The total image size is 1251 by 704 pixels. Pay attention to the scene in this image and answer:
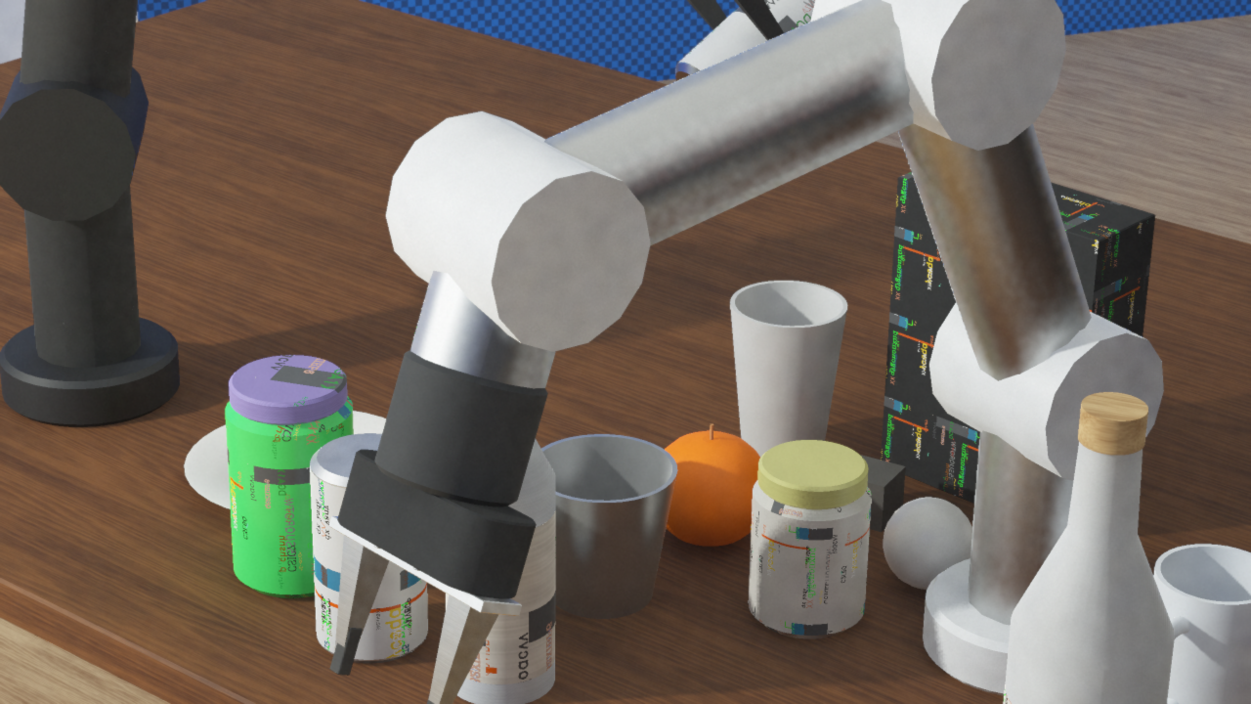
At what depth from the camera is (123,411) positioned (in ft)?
6.031

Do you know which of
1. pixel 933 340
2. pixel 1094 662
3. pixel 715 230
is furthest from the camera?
pixel 715 230

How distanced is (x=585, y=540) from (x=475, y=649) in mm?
311

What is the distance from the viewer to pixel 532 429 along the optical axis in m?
1.287

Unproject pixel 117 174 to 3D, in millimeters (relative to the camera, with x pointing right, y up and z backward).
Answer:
(-337, 118, -1770)

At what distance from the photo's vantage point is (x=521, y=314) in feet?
4.093

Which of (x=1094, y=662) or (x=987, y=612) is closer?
(x=1094, y=662)

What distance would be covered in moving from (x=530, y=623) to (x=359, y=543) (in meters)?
0.202

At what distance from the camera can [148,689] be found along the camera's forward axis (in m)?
1.582

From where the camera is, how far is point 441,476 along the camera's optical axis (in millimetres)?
1266

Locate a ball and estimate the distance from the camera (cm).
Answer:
(926, 540), 161.8 cm

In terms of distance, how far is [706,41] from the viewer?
5.918ft

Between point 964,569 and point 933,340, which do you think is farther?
point 933,340

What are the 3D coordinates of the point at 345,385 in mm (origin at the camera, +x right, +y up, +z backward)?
(-168, -20, -1600)

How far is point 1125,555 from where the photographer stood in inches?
47.80

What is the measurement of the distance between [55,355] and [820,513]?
59.2 cm

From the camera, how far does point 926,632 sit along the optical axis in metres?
1.575

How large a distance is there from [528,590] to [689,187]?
12.20 inches
